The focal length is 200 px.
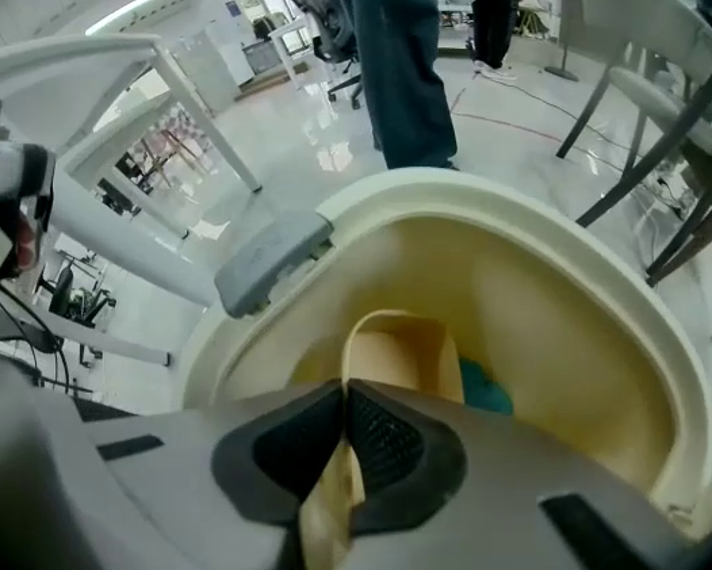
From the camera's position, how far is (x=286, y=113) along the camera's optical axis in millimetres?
1427

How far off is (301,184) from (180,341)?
82.4cm

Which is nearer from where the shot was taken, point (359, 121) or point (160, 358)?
point (160, 358)

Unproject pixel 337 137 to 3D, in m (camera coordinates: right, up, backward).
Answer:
(-0.088, 0.773, -0.920)

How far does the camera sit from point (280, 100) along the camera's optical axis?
5.755ft

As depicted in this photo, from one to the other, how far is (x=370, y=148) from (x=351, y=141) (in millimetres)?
142

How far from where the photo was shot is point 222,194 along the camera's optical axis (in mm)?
984

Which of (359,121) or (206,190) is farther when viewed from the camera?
(206,190)

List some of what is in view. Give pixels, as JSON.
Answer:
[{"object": "container", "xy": [402, 348]}]

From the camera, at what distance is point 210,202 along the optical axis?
98.7 centimetres

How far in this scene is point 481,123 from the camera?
2.381ft

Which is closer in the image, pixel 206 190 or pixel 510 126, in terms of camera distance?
pixel 510 126

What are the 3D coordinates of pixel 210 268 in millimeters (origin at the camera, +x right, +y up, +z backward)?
(-593, 64, -718)

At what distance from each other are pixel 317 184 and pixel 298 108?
131.9 centimetres

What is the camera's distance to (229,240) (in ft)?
2.503

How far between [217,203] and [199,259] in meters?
0.391

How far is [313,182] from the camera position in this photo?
30.70 inches

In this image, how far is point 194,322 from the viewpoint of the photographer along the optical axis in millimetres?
675
